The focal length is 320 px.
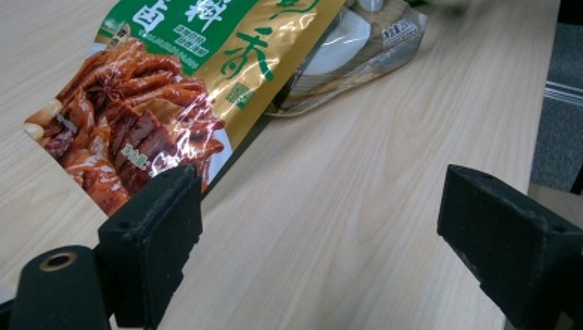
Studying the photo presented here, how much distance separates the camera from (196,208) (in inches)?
3.68

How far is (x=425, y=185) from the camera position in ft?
0.60

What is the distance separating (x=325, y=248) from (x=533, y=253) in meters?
0.11

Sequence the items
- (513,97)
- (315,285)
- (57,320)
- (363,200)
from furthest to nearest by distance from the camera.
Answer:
(513,97) → (363,200) → (315,285) → (57,320)

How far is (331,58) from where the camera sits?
8.54 inches

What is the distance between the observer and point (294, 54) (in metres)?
0.20

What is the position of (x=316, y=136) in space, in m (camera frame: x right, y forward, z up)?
(0.016, 0.211, 0.018)

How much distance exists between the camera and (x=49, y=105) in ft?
0.80

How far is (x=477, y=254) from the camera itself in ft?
0.26

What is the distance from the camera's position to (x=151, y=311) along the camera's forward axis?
0.07 metres

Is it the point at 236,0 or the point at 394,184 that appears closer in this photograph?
the point at 394,184

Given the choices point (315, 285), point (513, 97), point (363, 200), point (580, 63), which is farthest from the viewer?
point (580, 63)

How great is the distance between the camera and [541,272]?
0.208 feet

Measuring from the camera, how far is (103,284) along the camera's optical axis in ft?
0.20

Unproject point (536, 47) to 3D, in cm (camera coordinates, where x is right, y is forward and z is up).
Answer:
(19.3, 25.2, 9.3)

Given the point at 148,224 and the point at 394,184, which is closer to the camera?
the point at 148,224

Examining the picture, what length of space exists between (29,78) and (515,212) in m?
0.35

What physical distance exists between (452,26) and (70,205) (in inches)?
12.51

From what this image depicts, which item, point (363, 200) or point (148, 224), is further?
point (363, 200)

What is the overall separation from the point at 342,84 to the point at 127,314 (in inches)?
7.56

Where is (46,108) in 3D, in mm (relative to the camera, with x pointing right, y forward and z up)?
(-185, 243, 43)

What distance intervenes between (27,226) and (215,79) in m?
0.14

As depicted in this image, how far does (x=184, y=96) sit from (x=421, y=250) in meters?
0.16
